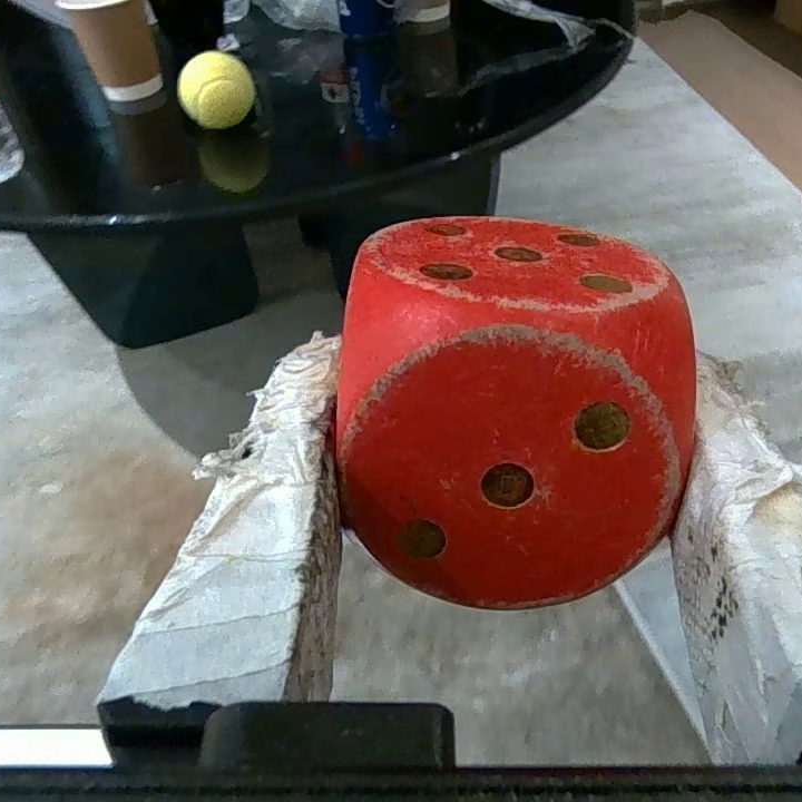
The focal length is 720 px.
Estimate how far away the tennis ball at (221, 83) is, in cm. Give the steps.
True size ≈ 6.5 cm
Opposite edges: (189, 116), (242, 63)
Size in pixels = √((242 - 189)² + (116 - 63)²) = 75 px
Distance from the camera = focal length × true size / size in pixels = 720 × 6.5 / 75 = 62.4 cm
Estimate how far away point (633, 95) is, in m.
1.599
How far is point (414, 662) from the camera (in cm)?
73.5
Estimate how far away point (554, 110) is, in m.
0.654
